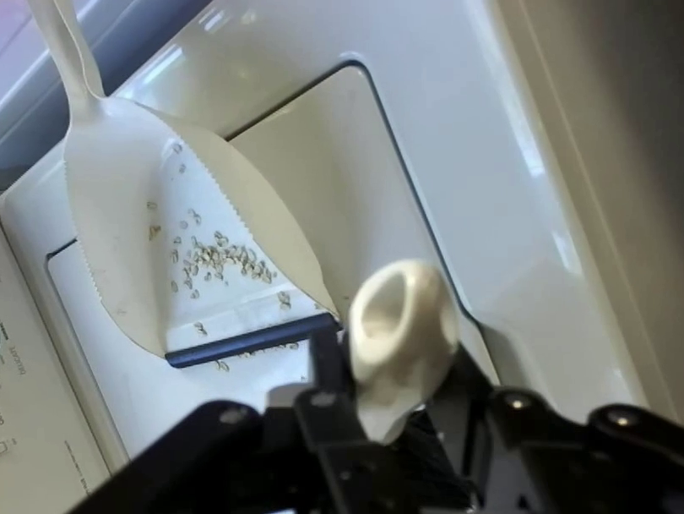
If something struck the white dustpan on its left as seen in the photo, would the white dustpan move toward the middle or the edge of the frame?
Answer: the middle
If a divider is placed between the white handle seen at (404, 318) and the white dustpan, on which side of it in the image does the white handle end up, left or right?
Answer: right
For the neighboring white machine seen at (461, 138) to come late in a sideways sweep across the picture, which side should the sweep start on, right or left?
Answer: left
